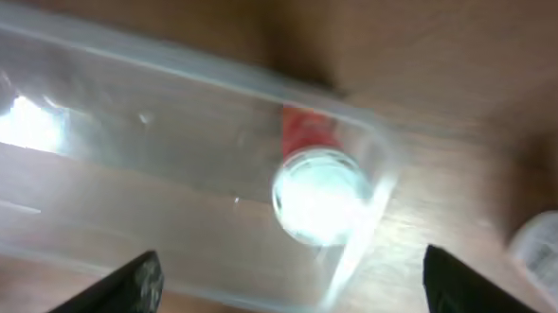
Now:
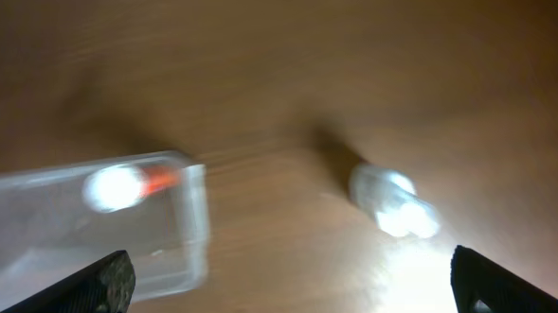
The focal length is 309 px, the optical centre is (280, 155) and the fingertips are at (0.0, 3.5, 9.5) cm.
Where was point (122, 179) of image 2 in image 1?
[330, 180]
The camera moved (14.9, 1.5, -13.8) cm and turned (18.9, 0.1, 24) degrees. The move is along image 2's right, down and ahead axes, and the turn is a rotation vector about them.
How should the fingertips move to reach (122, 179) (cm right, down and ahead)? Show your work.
In image 1: (330, 180)
Lens distortion: small
Without the rotation = (330, 180) rotated by (-18.9, -0.1, -24) degrees = (362, 261)
Parallax in x = 362 - 122 = 240 px
Pixels from centre = 362 - 280 = 82 px
Depth = (focal length * move right - pixels from centre * move ahead) / parallax = (309 * 14.9 - 82 * (-13.8)) / 240 = (4604.1 - (-1131.6)) / 240 = 5735.7 / 240 = 23.9 cm
Right of the camera = (x - centre x) * depth / focal length = (122 - 280) * 23.9 / 309 = -12.2 cm
Down from the camera = (y - centre y) * depth / focal length = (179 - 155) * 23.9 / 309 = 1.9 cm
Offset = (right, down, depth) - fingertips = (-12.2, 1.9, 23.9) - (0.0, 3.5, 9.5) = (-12.2, -1.6, 14.4) cm
Between the fingers? no
